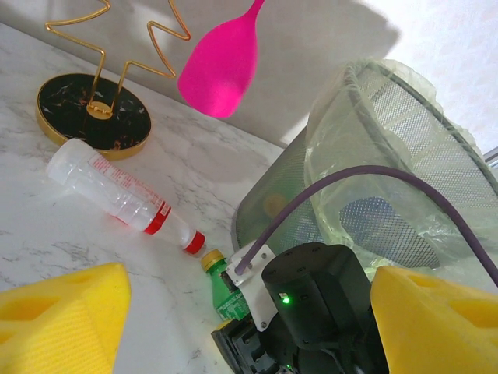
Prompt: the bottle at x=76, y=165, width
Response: approximately 51 millimetres

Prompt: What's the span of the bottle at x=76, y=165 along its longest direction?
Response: approximately 204 millimetres

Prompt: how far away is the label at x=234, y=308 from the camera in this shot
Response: approximately 368 millimetres

